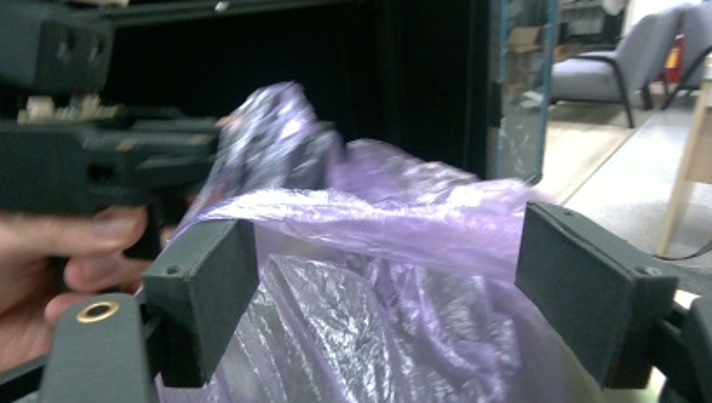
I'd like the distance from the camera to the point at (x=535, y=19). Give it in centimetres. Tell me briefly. Along the camera's viewing axis, the point at (x=535, y=19) is 161.7 centimetres out.
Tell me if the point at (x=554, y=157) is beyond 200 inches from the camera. No.
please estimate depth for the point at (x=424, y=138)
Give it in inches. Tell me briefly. The depth of the point at (x=424, y=138) is 64.3 inches.
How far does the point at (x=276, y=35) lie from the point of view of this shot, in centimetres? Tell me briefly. Seen from the camera, the point at (x=276, y=35) lies at a depth of 127.9 centimetres.
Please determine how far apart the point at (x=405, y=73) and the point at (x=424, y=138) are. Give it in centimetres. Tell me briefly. The distance of the point at (x=405, y=73) from the point at (x=424, y=138) is about 28.1 centimetres.
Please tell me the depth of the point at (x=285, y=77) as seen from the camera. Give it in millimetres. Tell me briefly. Looking through the camera, the point at (x=285, y=77) is about 1349 millimetres away.
